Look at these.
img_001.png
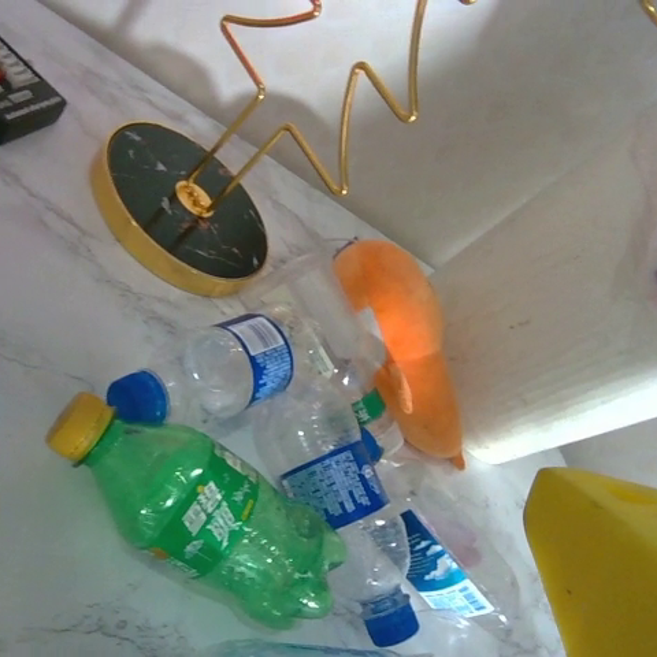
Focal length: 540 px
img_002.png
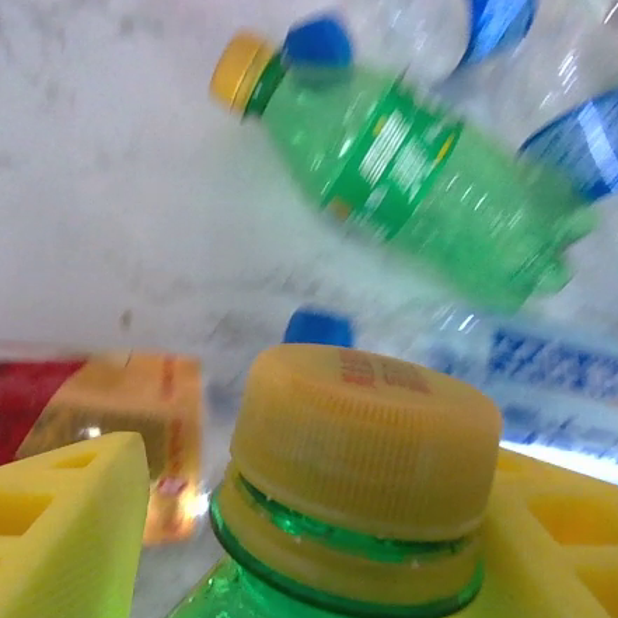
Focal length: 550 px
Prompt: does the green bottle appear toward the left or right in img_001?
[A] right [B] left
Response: B

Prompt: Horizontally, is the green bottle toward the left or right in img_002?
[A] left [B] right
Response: B

